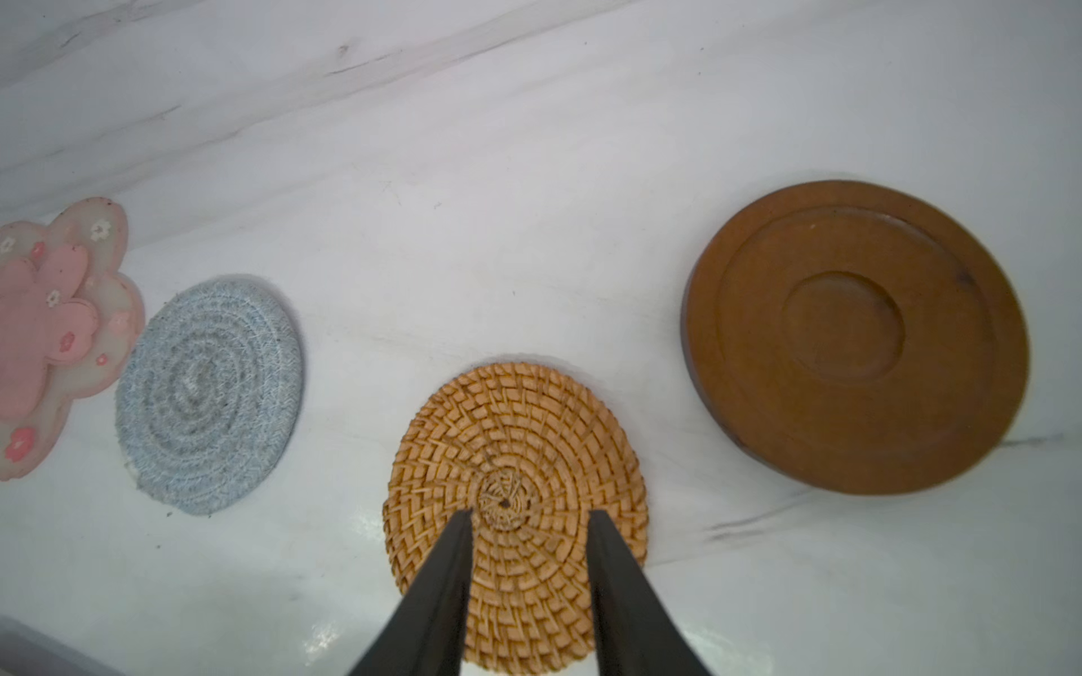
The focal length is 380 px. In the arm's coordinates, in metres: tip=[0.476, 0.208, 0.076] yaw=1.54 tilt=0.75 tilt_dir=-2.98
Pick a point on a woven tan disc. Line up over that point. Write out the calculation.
Woven tan disc: at (515, 515)
Where the gripper would land: (554, 503)
Error right in the picture ≈ -0.016 m
Error up in the picture ≈ -0.005 m
Picture right, in the arm's axes = (cos(yaw), sin(yaw)) = (cos(1.54), sin(1.54)) = (0.031, 1.000)
Picture up, in the arm's axes = (-sin(yaw), cos(yaw)) = (-1.000, 0.031)
Move = error right × picture right + error up × picture up = -0.016 × (0.031, 1.000) + (-0.005) × (-1.000, 0.031) = (0.005, -0.016) m
New position = tip + move = (0.476, 0.208) + (0.005, -0.016) = (0.481, 0.192) m
Length of the move = √(0.005² + (-0.016)²) = 0.017 m
Lined up already (within 0.02 m)? 0.017 < 0.02, so yes
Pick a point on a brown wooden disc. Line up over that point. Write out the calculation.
Brown wooden disc: at (856, 336)
Where the gripper would land: (554, 503)
Error right in the picture ≈ 0.114 m
Error up in the picture ≈ 0.058 m
Picture right, in the arm's axes = (cos(yaw), sin(yaw)) = (cos(1.54), sin(1.54)) = (0.031, 1.000)
Picture up, in the arm's axes = (-sin(yaw), cos(yaw)) = (-1.000, 0.031)
Move = error right × picture right + error up × picture up = 0.114 × (0.031, 1.000) + 0.058 × (-1.000, 0.031) = (-0.054, 0.116) m
New position = tip + move = (0.476, 0.208) + (-0.054, 0.116) = (0.422, 0.324) m
Length of the move = √((-0.054)² + 0.116²) = 0.128 m
Lined up already (within 0.02 m)? 0.128 ≥ 0.02, so no
